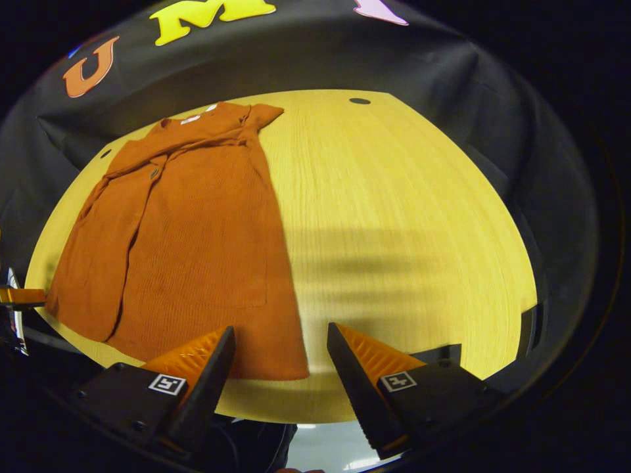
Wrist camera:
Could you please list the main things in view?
A rust-orange garment, a wooden tabletop, gripper fingers, colourful letters and black fabric

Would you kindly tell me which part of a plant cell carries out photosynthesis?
The chloroplast

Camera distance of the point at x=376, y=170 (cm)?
25.3

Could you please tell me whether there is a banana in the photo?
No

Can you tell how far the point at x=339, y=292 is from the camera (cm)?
17.3

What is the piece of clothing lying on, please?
A light wooden tabletop

